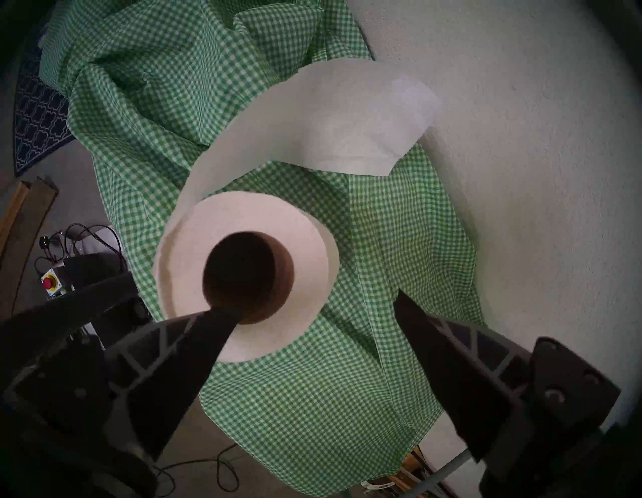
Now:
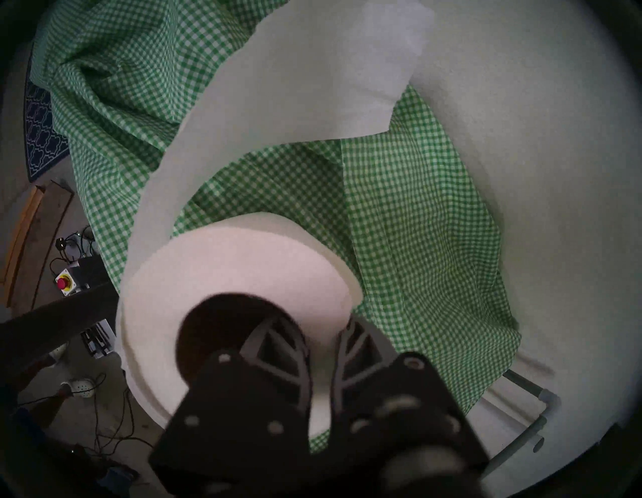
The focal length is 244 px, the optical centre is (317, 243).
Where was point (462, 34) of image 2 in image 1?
[455, 83]
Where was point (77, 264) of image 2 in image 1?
[62, 264]
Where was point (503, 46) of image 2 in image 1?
[490, 99]
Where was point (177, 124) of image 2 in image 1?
[204, 145]
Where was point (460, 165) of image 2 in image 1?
[443, 196]
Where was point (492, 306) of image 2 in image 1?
[466, 313]
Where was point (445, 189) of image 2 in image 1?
[430, 218]
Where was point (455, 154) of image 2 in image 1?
[440, 187]
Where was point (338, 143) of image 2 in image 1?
[347, 177]
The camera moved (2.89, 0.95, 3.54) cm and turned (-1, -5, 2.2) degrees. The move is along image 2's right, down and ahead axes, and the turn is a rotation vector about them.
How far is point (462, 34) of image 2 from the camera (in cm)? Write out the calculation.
In image 1: (455, 83)
Lens distortion: too large to triangulate
Depth by eye ≈ 17.7 cm
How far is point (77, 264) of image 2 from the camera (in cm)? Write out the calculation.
In image 1: (62, 264)
Lens distortion: too large to triangulate
Depth by eye ≈ 74.0 cm
